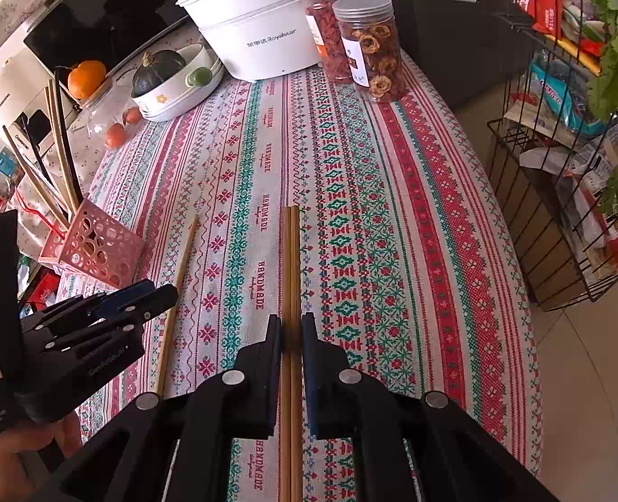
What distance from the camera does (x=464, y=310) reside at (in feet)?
0.53

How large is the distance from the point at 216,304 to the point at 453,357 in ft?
0.62

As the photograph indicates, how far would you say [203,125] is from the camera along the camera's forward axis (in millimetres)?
355

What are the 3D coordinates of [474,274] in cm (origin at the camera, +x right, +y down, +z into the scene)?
(11.6, 1.6, 17.0)

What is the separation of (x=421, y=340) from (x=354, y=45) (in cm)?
26.4

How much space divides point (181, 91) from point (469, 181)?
0.40 metres

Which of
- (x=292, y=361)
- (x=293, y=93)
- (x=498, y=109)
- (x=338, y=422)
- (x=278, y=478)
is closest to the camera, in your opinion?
(x=338, y=422)

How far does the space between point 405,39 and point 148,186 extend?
53.8cm

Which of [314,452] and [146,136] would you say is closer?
[314,452]

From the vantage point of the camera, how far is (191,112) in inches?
15.25

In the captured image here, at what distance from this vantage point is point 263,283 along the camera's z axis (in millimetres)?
221

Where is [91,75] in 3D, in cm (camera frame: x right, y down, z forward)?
(-38.2, -32.2, 30.6)

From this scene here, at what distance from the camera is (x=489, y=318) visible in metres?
0.15

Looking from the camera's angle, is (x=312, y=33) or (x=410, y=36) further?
(x=410, y=36)

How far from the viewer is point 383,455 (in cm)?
4.9

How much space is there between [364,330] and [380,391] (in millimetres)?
113

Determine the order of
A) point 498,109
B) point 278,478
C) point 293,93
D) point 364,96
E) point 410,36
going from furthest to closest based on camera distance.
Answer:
point 498,109, point 410,36, point 293,93, point 364,96, point 278,478

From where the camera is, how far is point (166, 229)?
0.933 ft

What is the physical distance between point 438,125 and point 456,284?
0.17 meters

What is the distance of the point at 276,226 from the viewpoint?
9.50 inches

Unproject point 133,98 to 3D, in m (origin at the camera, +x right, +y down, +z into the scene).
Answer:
(-0.283, -0.255, 0.340)

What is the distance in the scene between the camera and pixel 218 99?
374 mm

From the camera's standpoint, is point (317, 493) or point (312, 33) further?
point (312, 33)
